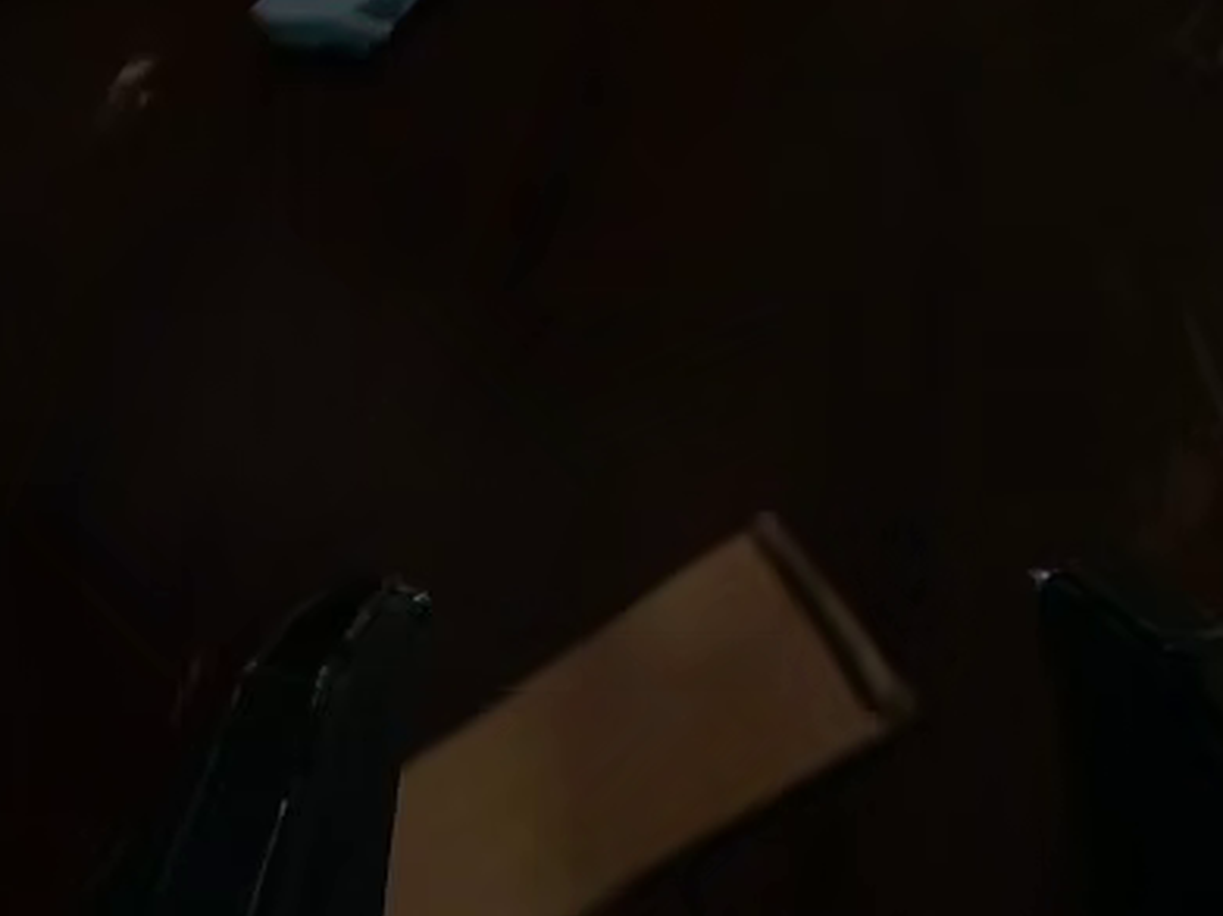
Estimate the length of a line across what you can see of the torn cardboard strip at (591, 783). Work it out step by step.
True span ≈ 3.6 cm
Edges: (529, 683), (645, 869)
Span in the image = √((645 − 529)² + (869 − 683)²) = 219 px
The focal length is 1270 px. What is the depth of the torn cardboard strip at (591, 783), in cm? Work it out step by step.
Depth = focal length × true span ÷ span in the image = 1270 × 3.6 ÷ 219 = 20.9 cm
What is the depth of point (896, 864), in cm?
18.2
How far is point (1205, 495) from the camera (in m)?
0.19
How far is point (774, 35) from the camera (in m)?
0.25
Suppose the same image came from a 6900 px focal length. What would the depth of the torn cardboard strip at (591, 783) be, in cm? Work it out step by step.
Depth = focal length × true span ÷ span in the image = 6900 × 3.6 ÷ 219 = 113.4 cm
